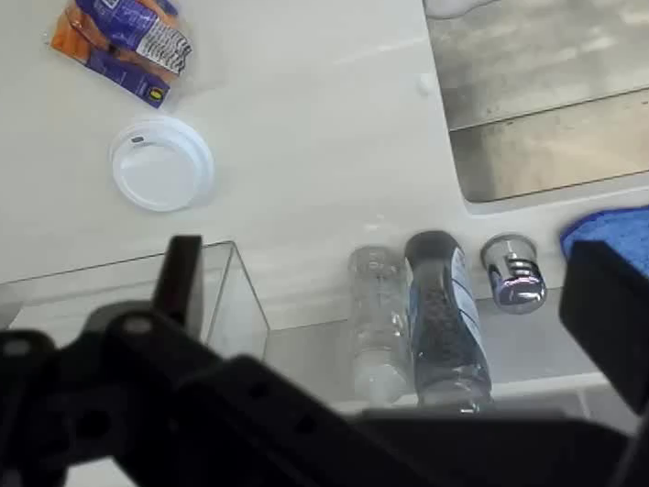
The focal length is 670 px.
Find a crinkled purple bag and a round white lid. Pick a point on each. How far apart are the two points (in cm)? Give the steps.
Crinkled purple bag: pixel (133, 27), depth ~ 47.4 cm
Round white lid: pixel (162, 163), depth ~ 56.3 cm
Gap in the image plane ~ 9.1 cm
Depth gap = 56.3 - 47.4 = 8.9 cm
Distance = sqrt(gap in the image plane**2 + depth gap**2) = sqrt(9.1**2 + 8.9**2) = 12.7 cm
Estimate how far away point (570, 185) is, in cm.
54.6
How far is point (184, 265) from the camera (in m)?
0.140
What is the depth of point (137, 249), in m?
0.636
